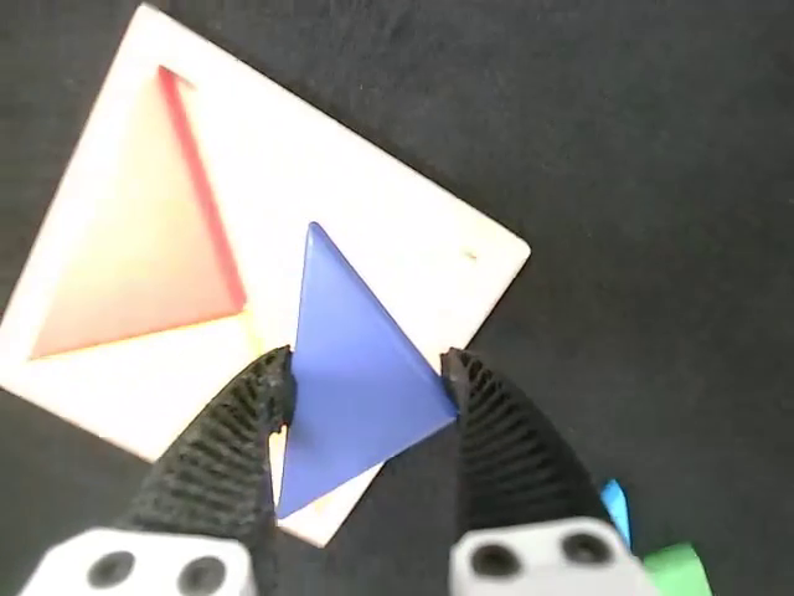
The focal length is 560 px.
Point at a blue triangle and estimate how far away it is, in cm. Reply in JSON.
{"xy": [370, 397], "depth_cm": 12.7}
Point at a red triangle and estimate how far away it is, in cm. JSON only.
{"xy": [153, 267], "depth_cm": 16.6}
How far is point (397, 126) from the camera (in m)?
0.160
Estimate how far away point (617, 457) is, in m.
0.194
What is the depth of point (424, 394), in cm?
12.5
